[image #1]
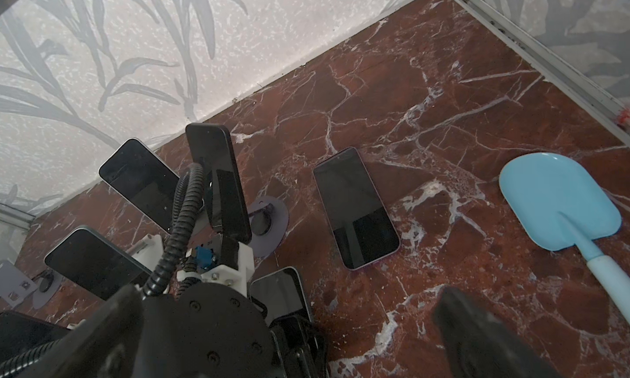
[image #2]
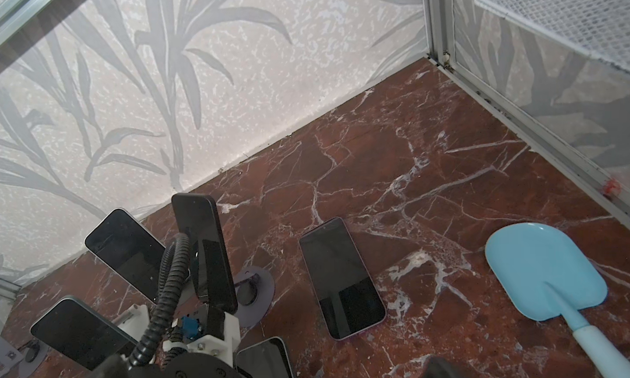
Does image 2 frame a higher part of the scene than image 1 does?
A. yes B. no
A.
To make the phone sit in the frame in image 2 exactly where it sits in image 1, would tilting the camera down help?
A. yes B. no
A.
